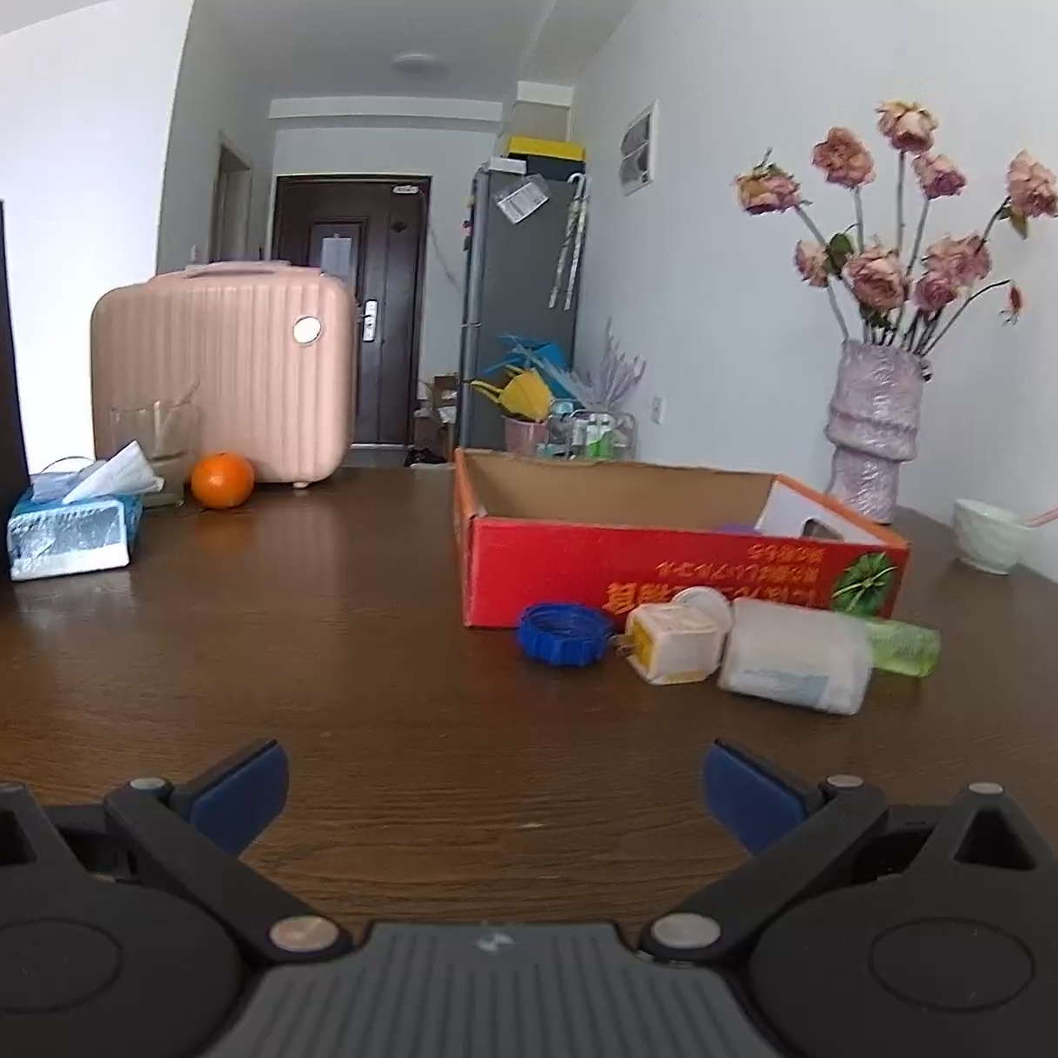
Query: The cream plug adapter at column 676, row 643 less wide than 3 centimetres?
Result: no
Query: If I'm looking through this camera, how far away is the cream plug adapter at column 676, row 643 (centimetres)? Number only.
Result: 34.8
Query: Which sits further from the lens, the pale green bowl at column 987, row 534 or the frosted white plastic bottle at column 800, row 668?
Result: pale green bowl
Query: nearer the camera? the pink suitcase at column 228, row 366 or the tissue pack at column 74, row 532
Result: tissue pack
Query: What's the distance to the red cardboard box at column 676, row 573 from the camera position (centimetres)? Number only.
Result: 40.1
